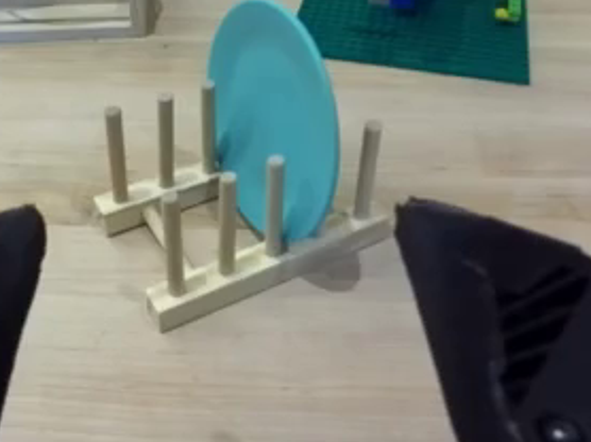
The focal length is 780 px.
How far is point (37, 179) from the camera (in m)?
0.43
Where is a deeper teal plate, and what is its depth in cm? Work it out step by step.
Location: (275, 92)
Endpoints: (263, 2), (288, 240)
Apparent size = √((288 − 263)² + (240 − 2)²) = 239 px
True size ≈ 10.9 cm
Distance = focal length × true size / apparent size = 780 × 10.9 / 239 = 35.6 cm
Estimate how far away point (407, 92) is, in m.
0.49
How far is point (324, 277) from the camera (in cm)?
37.5
